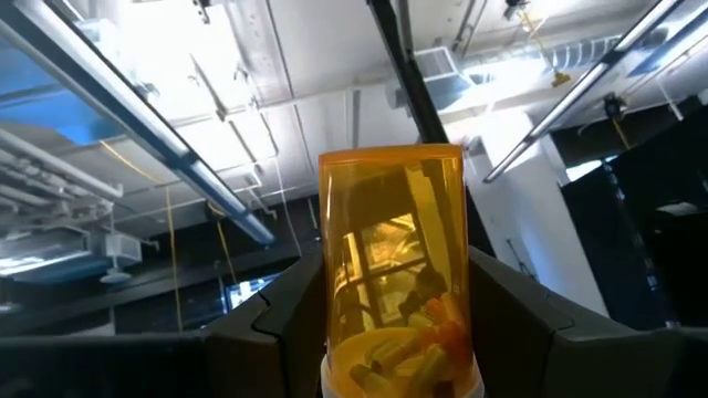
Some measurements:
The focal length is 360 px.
Looking at the spot at (47, 114) and the spot at (48, 314), the camera sits closer to the spot at (47, 114).
A string stretched from the spot at (434, 315) to the spot at (48, 314) would measure 5.91 meters.
Looking through the camera, the spot at (651, 49) is about 3.48 meters away.
